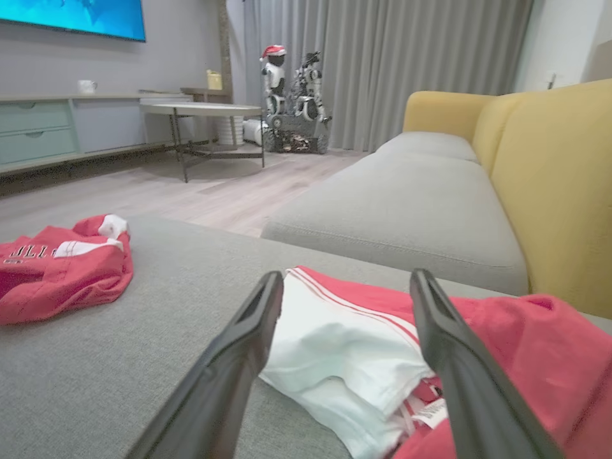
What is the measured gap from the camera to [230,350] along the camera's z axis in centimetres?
7.9

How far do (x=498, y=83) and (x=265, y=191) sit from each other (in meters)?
2.68

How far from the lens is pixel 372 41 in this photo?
340.0 cm

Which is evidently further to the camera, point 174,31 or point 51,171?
point 174,31

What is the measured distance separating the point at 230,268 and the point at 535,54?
2964mm

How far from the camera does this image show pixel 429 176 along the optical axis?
973mm

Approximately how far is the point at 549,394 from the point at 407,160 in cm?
117.4

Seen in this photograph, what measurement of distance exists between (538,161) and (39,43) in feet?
9.17

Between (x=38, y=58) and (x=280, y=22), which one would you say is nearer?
(x=38, y=58)

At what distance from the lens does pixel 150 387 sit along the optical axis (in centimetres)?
24.1

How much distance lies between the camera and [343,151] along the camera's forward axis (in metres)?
3.67

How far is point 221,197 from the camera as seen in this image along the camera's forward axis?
191.0cm

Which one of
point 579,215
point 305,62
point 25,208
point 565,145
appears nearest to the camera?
point 579,215

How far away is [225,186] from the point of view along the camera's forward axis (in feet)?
7.04

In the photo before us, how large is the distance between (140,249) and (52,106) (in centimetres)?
205.8

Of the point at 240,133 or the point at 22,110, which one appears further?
the point at 240,133

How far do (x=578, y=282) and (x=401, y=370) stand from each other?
444 millimetres

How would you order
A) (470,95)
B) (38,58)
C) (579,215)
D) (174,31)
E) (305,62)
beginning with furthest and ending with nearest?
(305,62) → (174,31) → (470,95) → (38,58) → (579,215)

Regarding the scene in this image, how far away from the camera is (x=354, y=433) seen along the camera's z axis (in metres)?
0.19

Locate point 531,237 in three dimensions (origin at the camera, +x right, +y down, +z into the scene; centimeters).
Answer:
(48.5, 1.5, 62.5)

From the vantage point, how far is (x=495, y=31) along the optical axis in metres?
2.92

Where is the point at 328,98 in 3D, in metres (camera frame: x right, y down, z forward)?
(0.271, -1.516, 3.770)

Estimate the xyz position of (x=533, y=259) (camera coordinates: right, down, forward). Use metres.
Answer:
(0.458, 0.059, 0.580)
